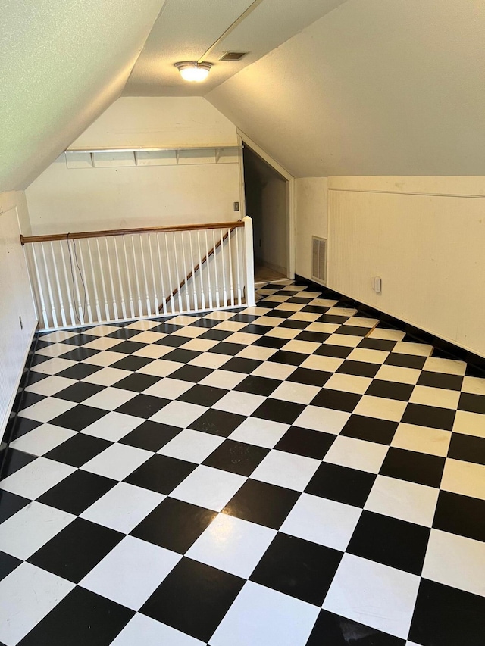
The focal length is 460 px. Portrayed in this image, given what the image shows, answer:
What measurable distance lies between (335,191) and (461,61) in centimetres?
268

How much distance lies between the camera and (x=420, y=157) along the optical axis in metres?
3.35

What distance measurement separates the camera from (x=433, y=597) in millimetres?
1606

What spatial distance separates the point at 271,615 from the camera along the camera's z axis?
1.56 meters

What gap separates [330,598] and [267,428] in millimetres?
1160

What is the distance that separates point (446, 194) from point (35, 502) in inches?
128

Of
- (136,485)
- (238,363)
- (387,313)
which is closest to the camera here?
(136,485)

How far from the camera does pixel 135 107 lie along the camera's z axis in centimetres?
553

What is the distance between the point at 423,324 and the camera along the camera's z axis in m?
3.81

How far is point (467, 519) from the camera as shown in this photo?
194 centimetres

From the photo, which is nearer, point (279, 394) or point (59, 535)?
point (59, 535)

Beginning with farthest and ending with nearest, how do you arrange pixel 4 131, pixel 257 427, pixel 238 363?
pixel 238 363 > pixel 257 427 > pixel 4 131

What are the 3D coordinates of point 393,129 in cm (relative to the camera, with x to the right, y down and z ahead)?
(107, -138, 328)

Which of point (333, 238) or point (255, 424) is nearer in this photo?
point (255, 424)

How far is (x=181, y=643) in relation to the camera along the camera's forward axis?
147 cm

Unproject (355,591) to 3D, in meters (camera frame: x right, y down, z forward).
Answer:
(0.40, 0.95, 1.63)

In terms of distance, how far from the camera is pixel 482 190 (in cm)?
303

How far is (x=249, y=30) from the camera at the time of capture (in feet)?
10.2

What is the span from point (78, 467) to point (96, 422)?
0.46 m

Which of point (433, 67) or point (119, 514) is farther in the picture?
point (433, 67)

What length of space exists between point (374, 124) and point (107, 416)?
280 centimetres

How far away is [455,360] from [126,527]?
8.80ft

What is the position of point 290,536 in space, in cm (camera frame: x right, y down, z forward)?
(20, 88, 189)
